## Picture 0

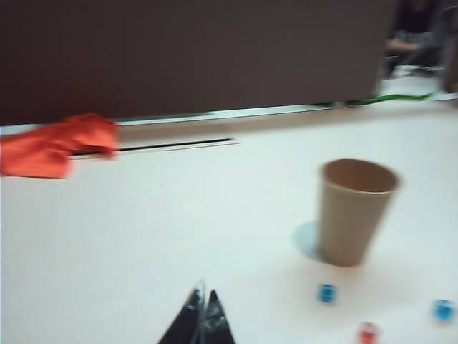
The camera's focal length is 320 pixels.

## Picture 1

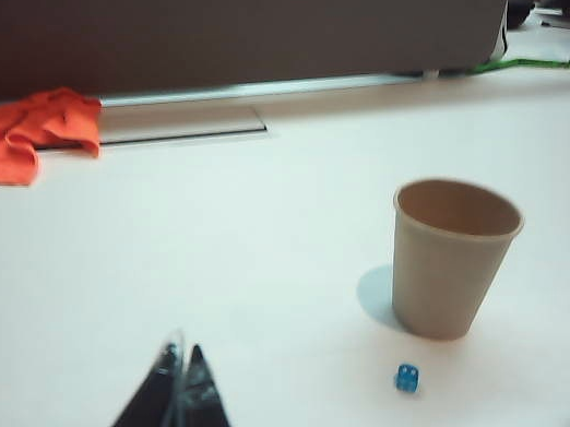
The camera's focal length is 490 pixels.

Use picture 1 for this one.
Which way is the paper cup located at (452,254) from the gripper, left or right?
In the photo, the paper cup located at (452,254) is found to the right of the gripper.
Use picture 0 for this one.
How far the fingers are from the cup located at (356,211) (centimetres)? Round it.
The cup located at (356,211) sits 23 centimeters from the gripper's fingertips.
